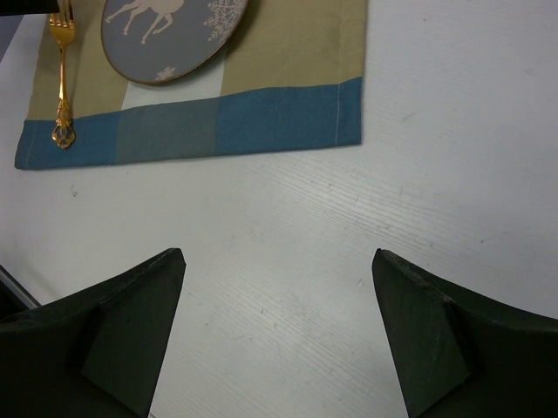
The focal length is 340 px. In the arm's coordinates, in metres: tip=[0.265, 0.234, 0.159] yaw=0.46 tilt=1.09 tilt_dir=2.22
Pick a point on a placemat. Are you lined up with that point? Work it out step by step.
Placemat: pixel (282, 89)
Going straight down, the gripper lands at: (343, 267)
Offset right in the image ≈ -0.052 m
Offset up in the image ≈ 0.173 m
Image right, in the arm's axes = (cos(yaw), sin(yaw)) = (cos(0.46), sin(0.46)) = (0.896, 0.444)
Image up, in the arm's axes = (-sin(yaw), cos(yaw)) = (-0.444, 0.896)
Move = offset right × image right + offset up × image up = -0.052 × (0.896, 0.444) + 0.173 × (-0.444, 0.896) = (-0.123, 0.132) m
Target = tip + move = (0.265, 0.234) + (-0.123, 0.132) = (0.142, 0.366) m
Length of the move = √((-0.123)² + 0.132²) = 0.180 m
Lined up (within 0.02 m)? 0.180 ≥ 0.02, so no
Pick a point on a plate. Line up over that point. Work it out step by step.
Plate: pixel (155, 39)
Going straight down, the gripper lands at: (343, 267)
Offset right in the image ≈ -0.211 m
Offset up in the image ≈ 0.272 m
Image right, in the arm's axes = (cos(yaw), sin(yaw)) = (cos(0.46), sin(0.46)) = (0.896, 0.444)
Image up, in the arm's axes = (-sin(yaw), cos(yaw)) = (-0.444, 0.896)
Move = offset right × image right + offset up × image up = -0.211 × (0.896, 0.444) + 0.272 × (-0.444, 0.896) = (-0.310, 0.150) m
Target = tip + move = (0.265, 0.234) + (-0.310, 0.150) = (-0.045, 0.384) m
Length of the move = √((-0.310)² + 0.150²) = 0.344 m
Lined up already (within 0.02 m)? 0.344 ≥ 0.02, so no
